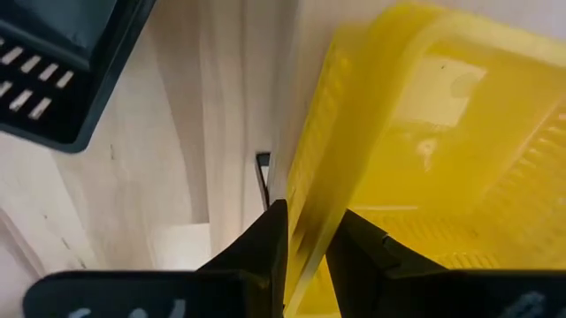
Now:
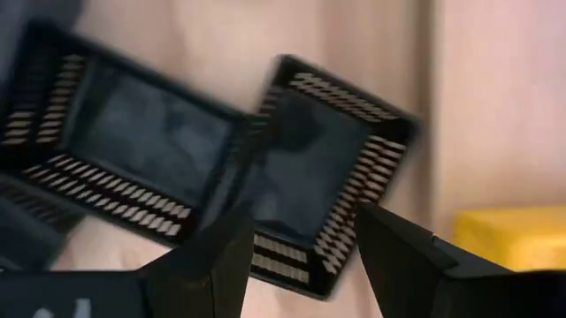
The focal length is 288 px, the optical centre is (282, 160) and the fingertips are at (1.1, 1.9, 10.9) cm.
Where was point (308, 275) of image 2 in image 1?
[48, 104]
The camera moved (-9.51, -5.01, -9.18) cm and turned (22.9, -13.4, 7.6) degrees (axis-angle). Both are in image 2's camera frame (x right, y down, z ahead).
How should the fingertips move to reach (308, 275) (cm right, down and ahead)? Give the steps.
Match in image 1: (48, 104)
Lens distortion: small
Corrected for the turn = (48, 104) rotated by (-22.9, 13.4, -7.6) degrees = (143, 244)
Disparity in x = 143 - 308 = -165 px
Pixels from centre = 143 - 282 = -139 px
Depth = (focal length × move right - pixels from centre × move ahead) / disparity = (288 × (-9.51) - (-139) × (-9.18)) / (-165) = (-2738.88 - 1276.02) / (-165) = -4014.9 / (-165) = 24.3 cm
Right of the camera = (x - centre x) × depth / focal length = (308 - 282) × 24.3 / 288 = 2.2 cm
Down from the camera = (y - centre y) × depth / focal length = (275 - 160) × 24.3 / 288 = 9.7 cm
From the fingertips = (right, down, depth) - fingertips = (2.2, 9.7, 24.3) - (1.1, 1.9, 10.9) = (1.1, 7.8, 13.4) cm
Would the fingertips close on that exact spot? no
